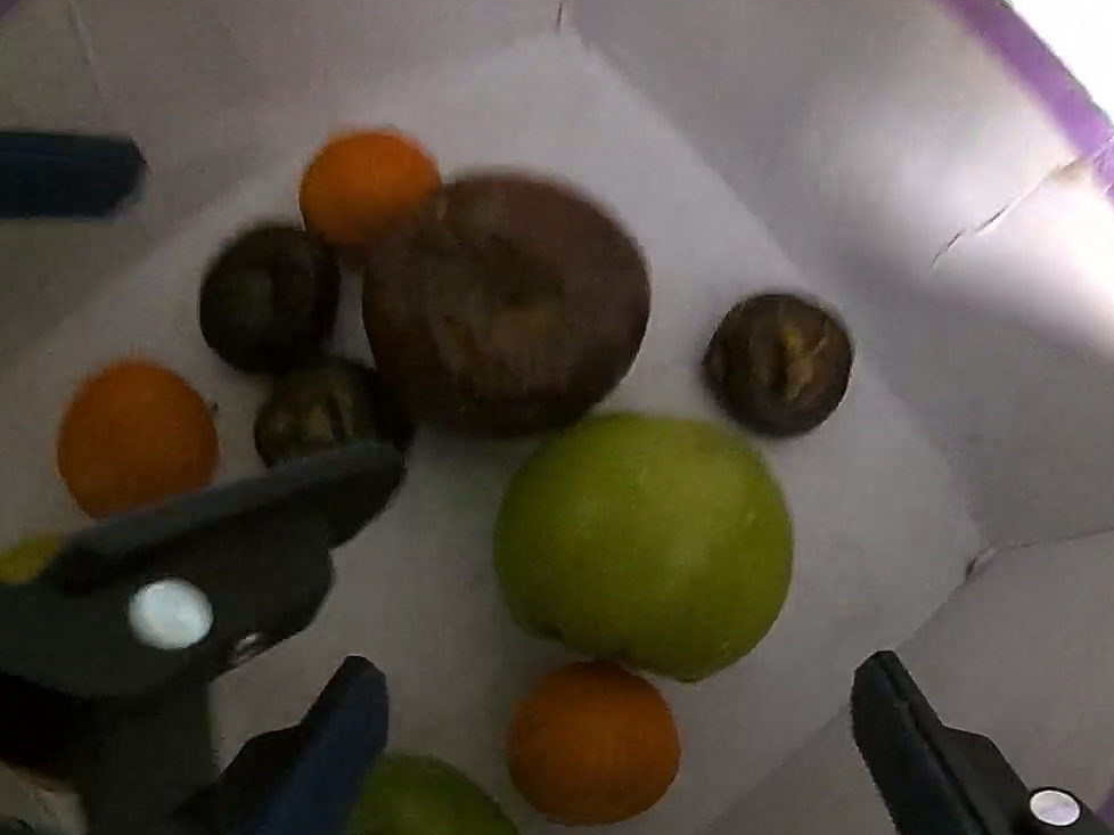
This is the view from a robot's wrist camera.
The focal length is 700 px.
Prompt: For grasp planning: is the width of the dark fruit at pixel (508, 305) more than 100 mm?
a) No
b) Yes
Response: a

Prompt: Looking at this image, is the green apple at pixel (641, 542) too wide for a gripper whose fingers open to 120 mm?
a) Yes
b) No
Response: b

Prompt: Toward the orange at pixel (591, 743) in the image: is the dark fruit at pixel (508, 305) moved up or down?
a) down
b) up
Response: a

